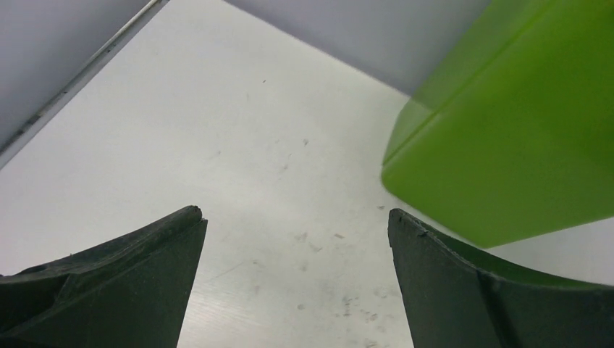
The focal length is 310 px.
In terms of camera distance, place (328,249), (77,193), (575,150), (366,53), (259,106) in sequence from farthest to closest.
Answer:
(366,53) > (259,106) > (328,249) > (77,193) > (575,150)

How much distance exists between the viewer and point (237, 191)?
0.417 metres

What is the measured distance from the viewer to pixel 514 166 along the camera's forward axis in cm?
36.2

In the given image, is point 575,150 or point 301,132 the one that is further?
point 301,132

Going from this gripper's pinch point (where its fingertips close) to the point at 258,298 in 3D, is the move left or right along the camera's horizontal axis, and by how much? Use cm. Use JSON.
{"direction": "left", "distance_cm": 5.0}

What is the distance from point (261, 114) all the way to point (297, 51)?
0.596 ft

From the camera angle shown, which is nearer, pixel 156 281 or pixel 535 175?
pixel 156 281

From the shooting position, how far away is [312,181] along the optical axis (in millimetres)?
464

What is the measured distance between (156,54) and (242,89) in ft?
0.456

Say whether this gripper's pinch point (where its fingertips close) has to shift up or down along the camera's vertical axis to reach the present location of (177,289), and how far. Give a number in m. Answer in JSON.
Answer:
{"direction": "down", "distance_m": 0.025}

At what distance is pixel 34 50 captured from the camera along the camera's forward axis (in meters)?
0.375

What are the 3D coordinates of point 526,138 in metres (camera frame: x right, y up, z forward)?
(0.235, 0.041, 0.328)

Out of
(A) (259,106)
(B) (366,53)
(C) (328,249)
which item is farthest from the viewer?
(B) (366,53)

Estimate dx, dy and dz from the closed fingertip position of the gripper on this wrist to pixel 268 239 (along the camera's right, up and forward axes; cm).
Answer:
(-4.1, -6.2, 25.1)

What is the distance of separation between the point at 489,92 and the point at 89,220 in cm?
44.7

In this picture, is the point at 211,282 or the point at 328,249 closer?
the point at 211,282

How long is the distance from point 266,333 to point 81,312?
316mm

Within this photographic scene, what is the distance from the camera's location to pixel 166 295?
10.9 cm

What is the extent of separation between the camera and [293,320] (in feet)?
1.201

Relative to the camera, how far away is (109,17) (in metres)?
0.482

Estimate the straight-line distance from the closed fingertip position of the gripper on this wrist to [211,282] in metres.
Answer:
0.251

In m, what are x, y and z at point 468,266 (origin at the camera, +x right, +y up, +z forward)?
(0.042, -0.023, 0.079)

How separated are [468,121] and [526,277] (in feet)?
1.051

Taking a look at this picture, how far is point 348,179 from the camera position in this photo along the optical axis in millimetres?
489

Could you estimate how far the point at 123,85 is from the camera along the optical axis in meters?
0.432

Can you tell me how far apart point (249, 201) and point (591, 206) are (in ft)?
1.359

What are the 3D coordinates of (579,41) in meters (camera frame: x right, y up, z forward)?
(0.220, 0.109, 0.248)
